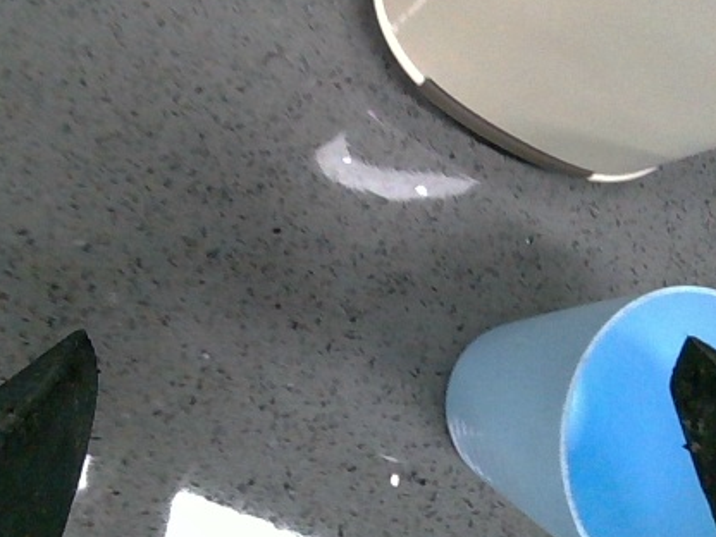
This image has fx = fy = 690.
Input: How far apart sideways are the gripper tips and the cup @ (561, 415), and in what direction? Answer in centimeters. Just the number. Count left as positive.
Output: -4.9
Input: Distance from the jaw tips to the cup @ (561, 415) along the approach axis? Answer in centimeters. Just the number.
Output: 4.1
